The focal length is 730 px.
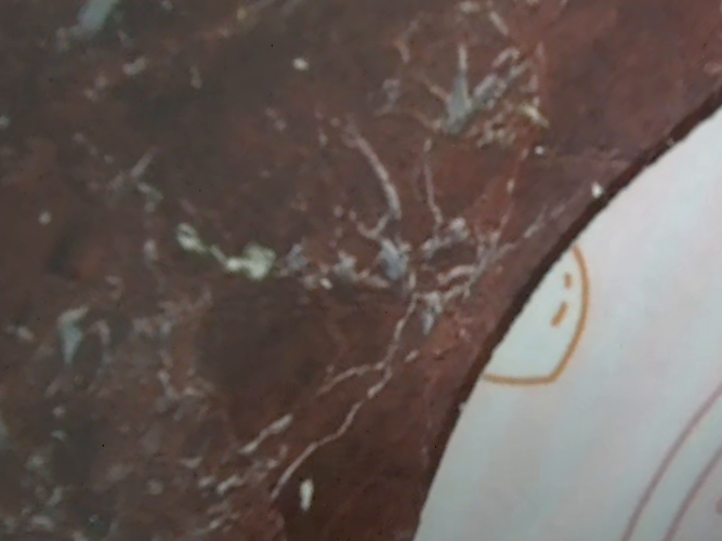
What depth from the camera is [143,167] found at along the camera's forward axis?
0.10 meters

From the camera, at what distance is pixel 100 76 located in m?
0.10

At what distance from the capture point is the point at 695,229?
8.1cm

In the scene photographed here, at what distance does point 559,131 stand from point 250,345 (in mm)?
45

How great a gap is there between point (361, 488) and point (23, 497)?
43 millimetres

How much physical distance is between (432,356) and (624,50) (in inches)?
1.65

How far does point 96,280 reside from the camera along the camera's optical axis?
0.10m

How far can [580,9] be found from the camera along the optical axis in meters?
0.08

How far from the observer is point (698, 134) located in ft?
0.26

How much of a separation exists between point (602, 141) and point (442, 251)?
2.3 cm

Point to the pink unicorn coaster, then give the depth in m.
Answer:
(705, 193), 0.080 m

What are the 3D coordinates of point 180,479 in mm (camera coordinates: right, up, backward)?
(-22, -25, -99)

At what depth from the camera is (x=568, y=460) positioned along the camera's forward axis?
0.287 feet

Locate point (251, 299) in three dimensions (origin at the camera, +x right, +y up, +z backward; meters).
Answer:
(-0.012, -0.003, -0.094)

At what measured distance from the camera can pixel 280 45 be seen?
0.297 feet
